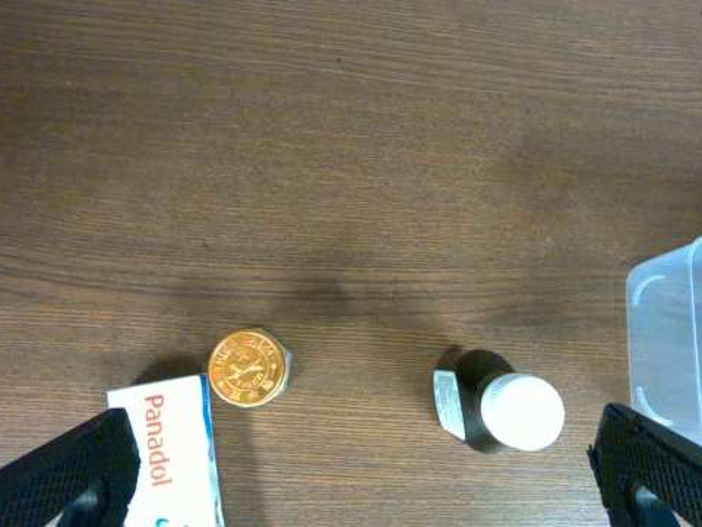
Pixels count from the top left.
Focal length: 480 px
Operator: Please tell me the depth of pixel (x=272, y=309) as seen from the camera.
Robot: 0.31 m.
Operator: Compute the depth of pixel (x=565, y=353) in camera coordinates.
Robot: 0.31 m.
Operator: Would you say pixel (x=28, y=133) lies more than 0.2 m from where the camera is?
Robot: Yes.
